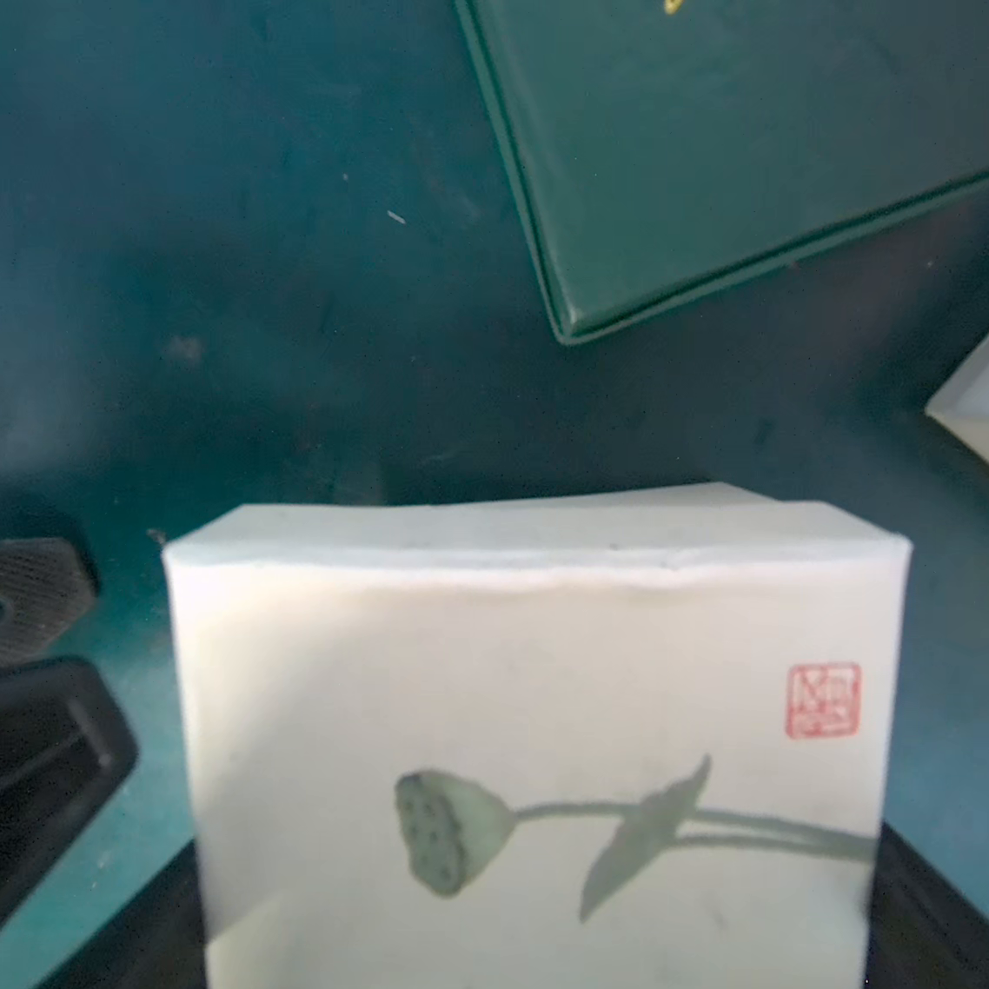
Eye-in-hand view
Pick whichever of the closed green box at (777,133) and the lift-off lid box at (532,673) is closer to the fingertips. lift-off lid box
